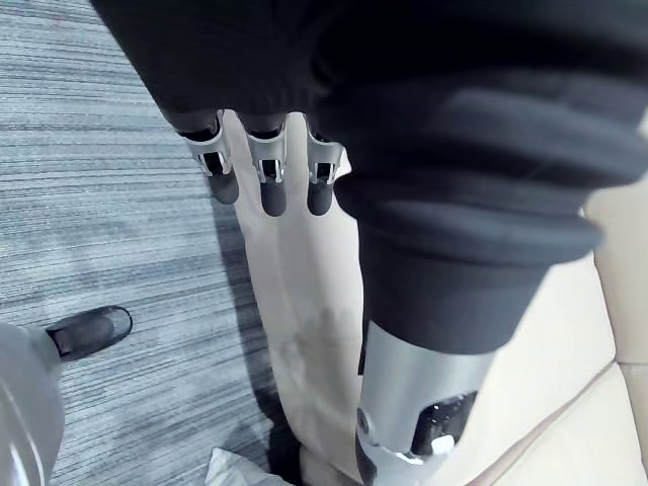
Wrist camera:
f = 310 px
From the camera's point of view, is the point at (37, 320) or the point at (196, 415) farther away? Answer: point at (196, 415)
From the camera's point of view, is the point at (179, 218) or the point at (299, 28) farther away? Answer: point at (179, 218)
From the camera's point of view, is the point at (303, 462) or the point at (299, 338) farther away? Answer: point at (303, 462)
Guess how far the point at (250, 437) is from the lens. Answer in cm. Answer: 59.1
